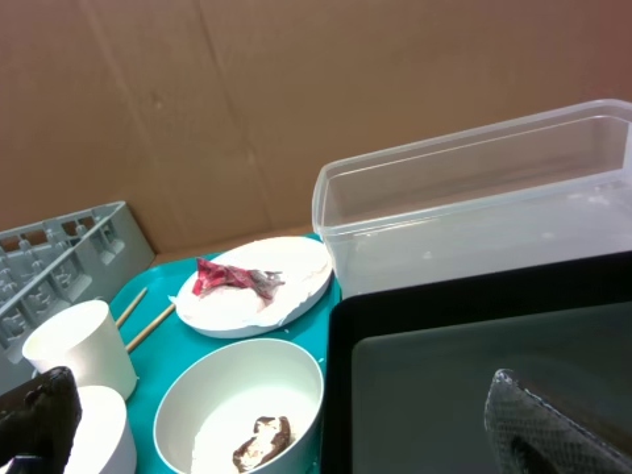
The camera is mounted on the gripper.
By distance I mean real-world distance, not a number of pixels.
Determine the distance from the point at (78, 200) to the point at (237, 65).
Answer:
Straight line: 349 millimeters.
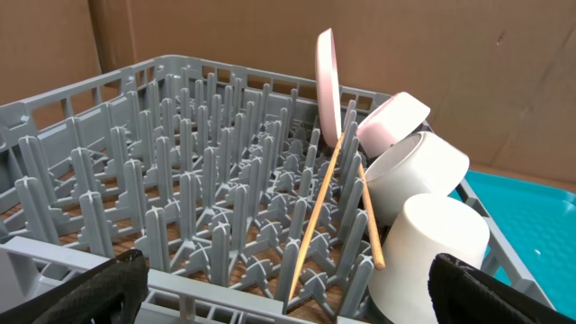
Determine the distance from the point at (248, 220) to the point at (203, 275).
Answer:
Straight line: 78 millimeters.
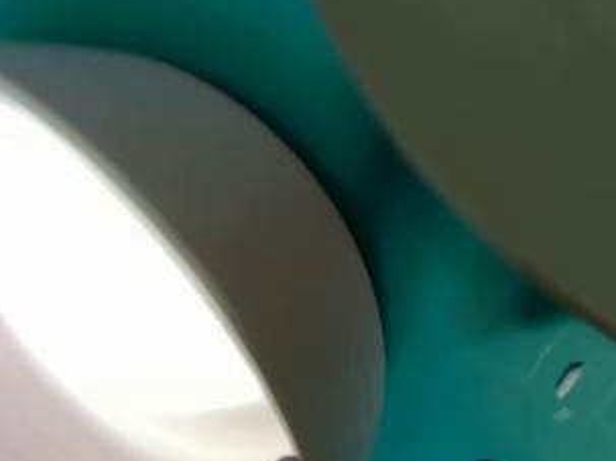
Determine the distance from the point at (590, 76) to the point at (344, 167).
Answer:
Straight line: 42 millimeters.
